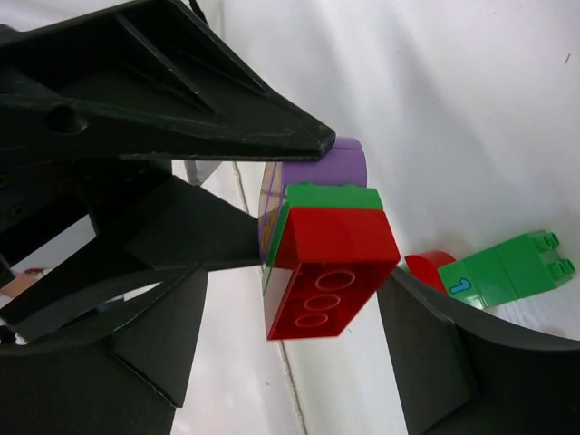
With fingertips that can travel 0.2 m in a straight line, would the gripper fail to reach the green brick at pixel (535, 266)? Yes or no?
No

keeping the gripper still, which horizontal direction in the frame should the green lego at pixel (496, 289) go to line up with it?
Left

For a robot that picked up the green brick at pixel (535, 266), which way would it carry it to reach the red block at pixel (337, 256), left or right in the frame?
Left

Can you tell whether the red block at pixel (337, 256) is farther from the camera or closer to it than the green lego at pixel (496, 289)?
Closer

